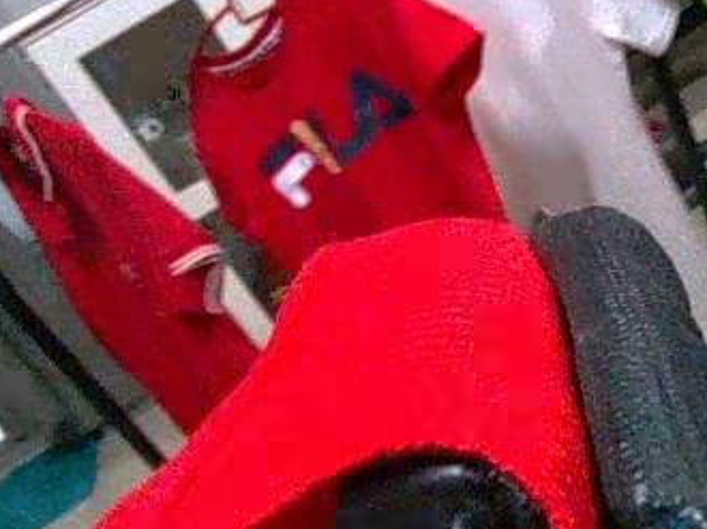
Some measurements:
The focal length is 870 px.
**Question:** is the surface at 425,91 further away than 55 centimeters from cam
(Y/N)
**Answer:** Y

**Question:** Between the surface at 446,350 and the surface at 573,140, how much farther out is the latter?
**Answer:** about 97.3 centimeters

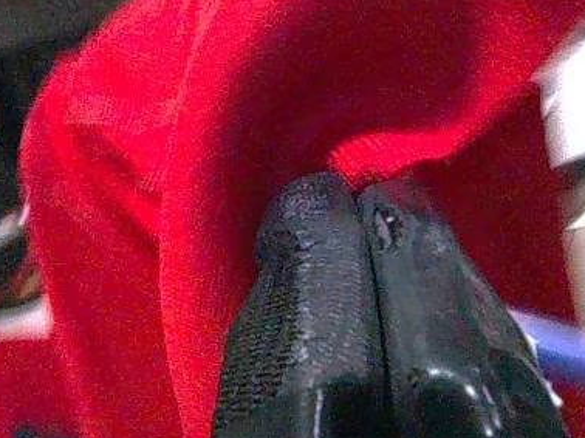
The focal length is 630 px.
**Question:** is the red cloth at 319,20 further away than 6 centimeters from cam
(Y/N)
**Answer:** Y

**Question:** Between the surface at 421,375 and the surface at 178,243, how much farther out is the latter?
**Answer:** about 3.2 centimeters

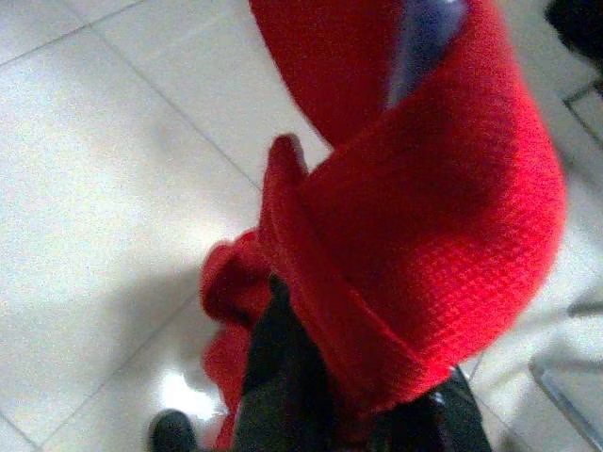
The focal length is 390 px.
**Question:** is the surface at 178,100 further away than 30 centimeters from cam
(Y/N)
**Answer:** Y

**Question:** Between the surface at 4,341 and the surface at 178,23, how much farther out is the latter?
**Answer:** about 23.9 centimeters

